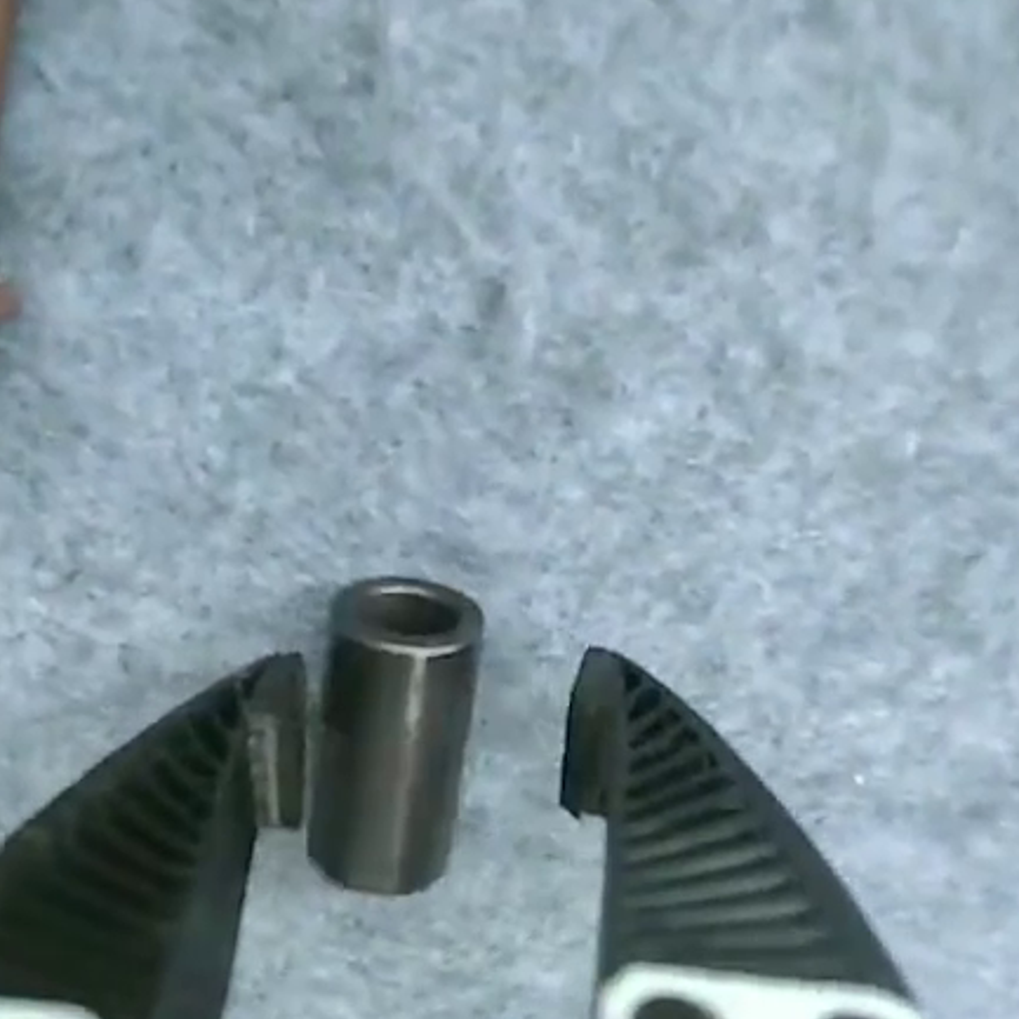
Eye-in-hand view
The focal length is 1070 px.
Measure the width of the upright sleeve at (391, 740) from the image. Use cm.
1.6 centimetres

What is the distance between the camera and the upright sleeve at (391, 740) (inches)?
4.3 inches

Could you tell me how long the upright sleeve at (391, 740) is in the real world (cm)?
3.4 centimetres

